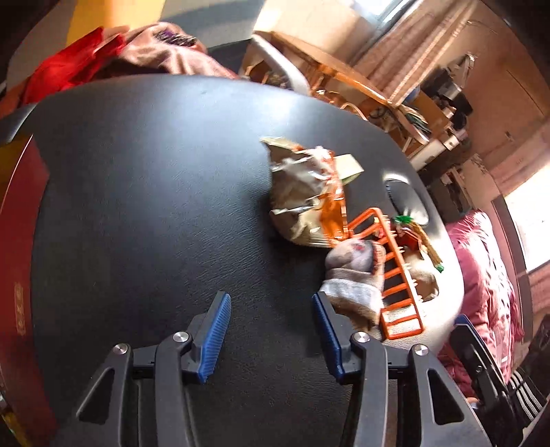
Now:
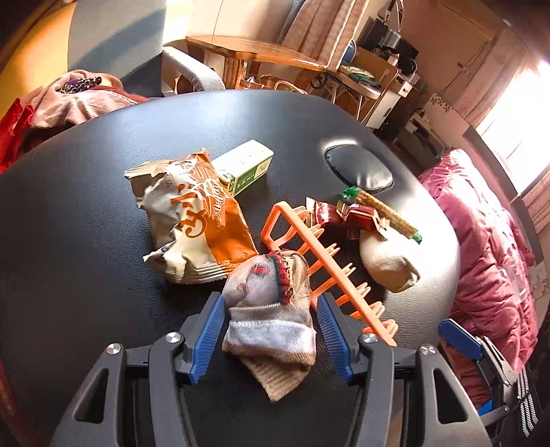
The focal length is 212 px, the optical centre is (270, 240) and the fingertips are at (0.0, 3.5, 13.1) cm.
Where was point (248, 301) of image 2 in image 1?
[351, 266]
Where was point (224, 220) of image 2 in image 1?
[333, 206]
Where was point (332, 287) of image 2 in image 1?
[393, 276]
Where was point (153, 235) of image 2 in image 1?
[280, 196]
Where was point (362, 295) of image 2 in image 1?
[412, 286]
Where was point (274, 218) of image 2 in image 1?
[364, 217]
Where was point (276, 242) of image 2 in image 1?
[355, 236]
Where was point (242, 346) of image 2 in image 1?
[338, 298]
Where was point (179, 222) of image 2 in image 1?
[318, 195]
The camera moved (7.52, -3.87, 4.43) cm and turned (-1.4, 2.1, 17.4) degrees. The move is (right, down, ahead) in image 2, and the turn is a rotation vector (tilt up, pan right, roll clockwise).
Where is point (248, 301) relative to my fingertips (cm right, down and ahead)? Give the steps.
Match in image 1: (351, 266)
Lens distortion: small
Without the rotation = (351, 266) rotated by (1.4, -2.1, -17.4) degrees = (345, 237)
Parallax in x = 345 - 248 = 97 px
Pixels from centre = 345 - 270 = 75 px
Depth = (focal length * move right - pixels from centre * move ahead) / parallax = (212 * 7.52 - 75 * 4.43) / 97 = (1594.24 - 332.25) / 97 = 1261.99 / 97 = 13.0 cm
Right of the camera ≈ -1.4 cm
Down from the camera ≈ 3.9 cm
From the fingertips = (right, down, depth) - fingertips = (-1.4, 3.9, 13.0) - (0.0, 3.5, 13.1) = (-1.4, 0.4, -0.1) cm
If I closed now, would that point be between the fingertips? yes
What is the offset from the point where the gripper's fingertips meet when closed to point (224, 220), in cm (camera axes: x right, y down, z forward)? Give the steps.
Match in image 1: (333, 206)
Lens distortion: small
Without the rotation = (333, 206) rotated by (1.4, -2.1, -17.4) degrees = (311, 185)
Parallax in x = 311 - 224 = 87 px
Pixels from centre = 311 - 270 = 41 px
Depth = (focal length * move right - pixels from centre * move ahead) / parallax = (212 * 7.52 - 41 * 4.43) / 87 = (1594.24 - 181.63) / 87 = 1412.61 / 87 = 16.2 cm
Right of the camera = (x - centre x) * depth / focal length = (224 - 270) * 16.2 / 212 = -3.5 cm
Down from the camera = (y - centre y) * depth / focal length = (220 - 240) * 16.2 / 212 = -1.5 cm
From the fingertips = (right, down, depth) - fingertips = (-3.5, -1.5, 16.2) - (0.0, 3.5, 13.1) = (-3.5, -5.0, 3.1) cm
If I closed now, would that point be between the fingertips? no
